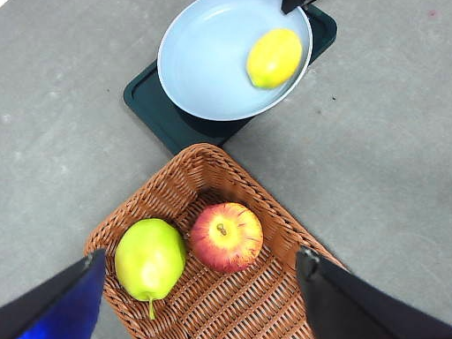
- What's the minimum gripper opening that fits around the lemon (cm)? Leave out the unit.
= 7.6
- How far does the plate lie from the point of view of this shot (cm)? Leave out the unit.
= 55.5
- Depth comparison between the wicker basket and the lemon: which is farther?
= lemon
